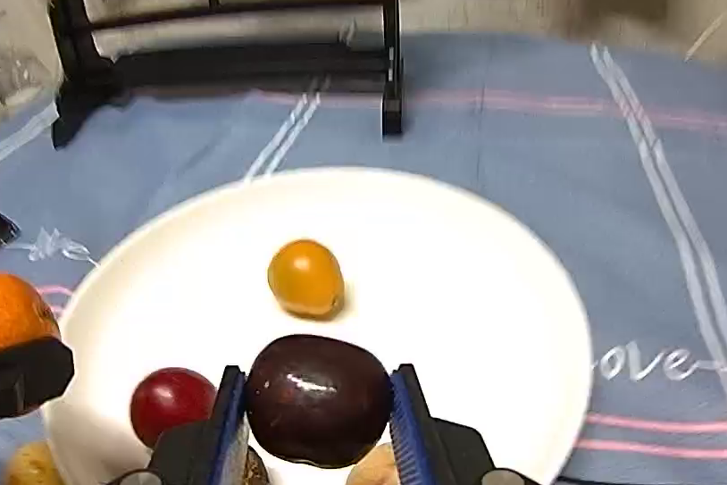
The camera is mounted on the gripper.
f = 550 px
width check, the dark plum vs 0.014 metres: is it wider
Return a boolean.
True
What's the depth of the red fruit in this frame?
0.204 metres
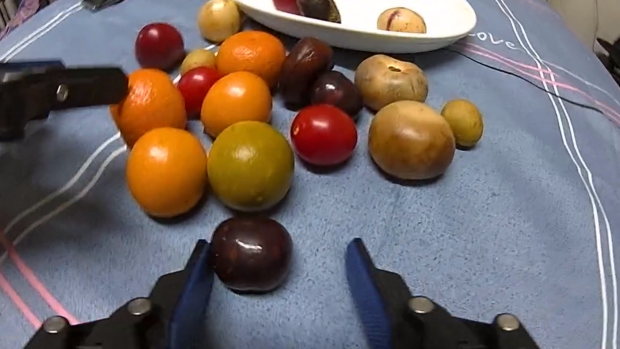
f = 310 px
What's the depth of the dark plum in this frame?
0.104 metres
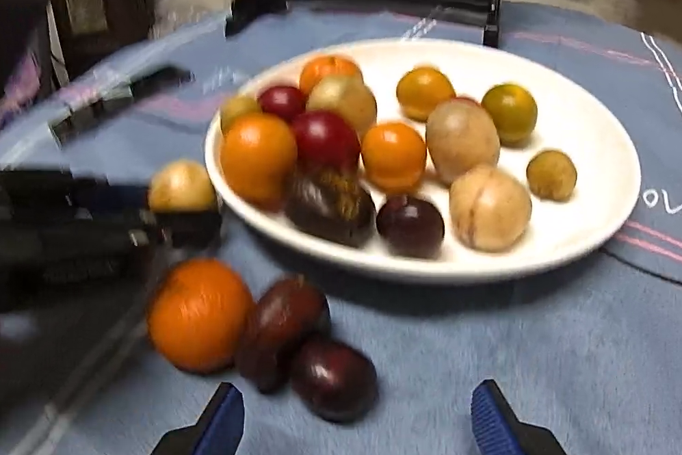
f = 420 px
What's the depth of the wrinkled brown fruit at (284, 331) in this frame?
0.136 metres
